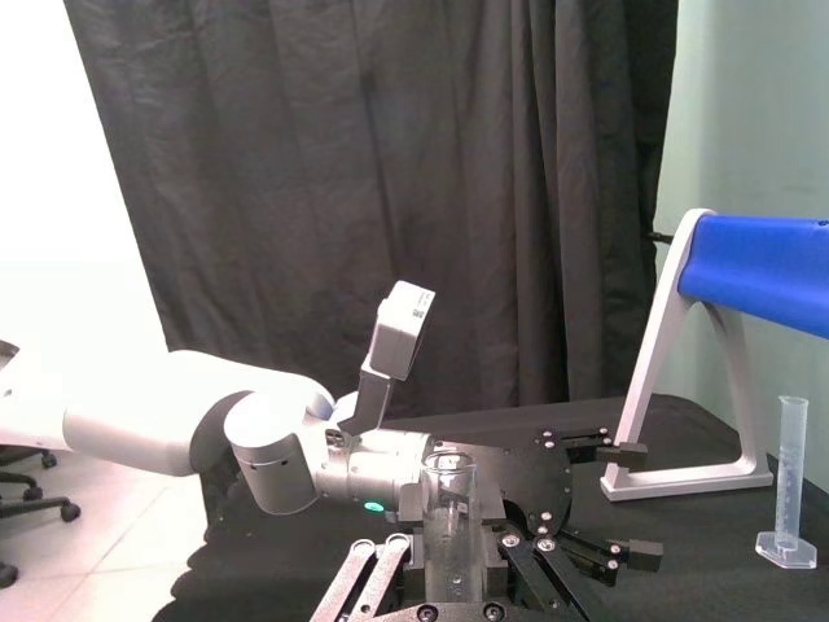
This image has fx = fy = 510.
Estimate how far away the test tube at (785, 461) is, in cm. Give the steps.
Actual size: about 13.7 cm
Edge pixels: (785, 397), (785, 568)
Size in pixels = 568 - 397 = 171 px
Distance from the camera = focal length * actual size / size in pixels = 510 * 13.7 / 171 = 40.9 cm
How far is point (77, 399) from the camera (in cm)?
38.9
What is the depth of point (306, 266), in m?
1.24
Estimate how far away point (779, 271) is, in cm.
34.4
